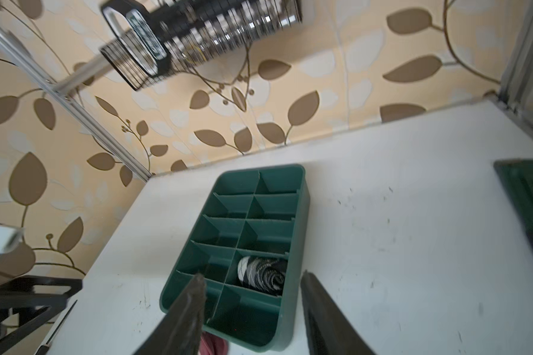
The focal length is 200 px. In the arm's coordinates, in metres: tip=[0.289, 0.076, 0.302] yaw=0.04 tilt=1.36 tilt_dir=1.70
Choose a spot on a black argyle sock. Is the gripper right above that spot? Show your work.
Black argyle sock: at (260, 274)
Where the gripper would land: below the image
Error right in the image ≈ -0.081 m
Error up in the image ≈ 0.112 m
Image right, in the arm's axes = (cos(yaw), sin(yaw)) = (cos(0.04), sin(0.04)) = (0.999, 0.040)
Image up, in the arm's axes = (-sin(yaw), cos(yaw)) = (-0.040, 0.999)
Move = error right × image right + error up × image up = -0.081 × (0.999, 0.040) + 0.112 × (-0.040, 0.999) = (-0.085, 0.109) m
New position = tip + move = (0.289, 0.076) + (-0.085, 0.109) = (0.204, 0.185) m
Distance to move = √((-0.085)² + 0.109²) = 0.138 m
Lined up (within 0.02 m)? 0.138 ≥ 0.02, so no
